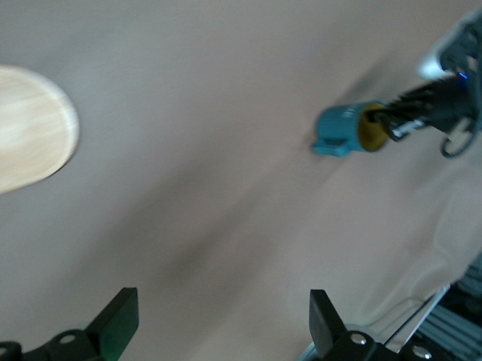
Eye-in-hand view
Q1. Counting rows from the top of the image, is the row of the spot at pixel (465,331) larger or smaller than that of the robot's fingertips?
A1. Larger

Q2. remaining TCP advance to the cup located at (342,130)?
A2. 300mm

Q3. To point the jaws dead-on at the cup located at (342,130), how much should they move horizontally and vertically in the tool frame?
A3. Right by 164mm / up by 119mm

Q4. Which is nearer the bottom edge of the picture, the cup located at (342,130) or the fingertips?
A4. The fingertips

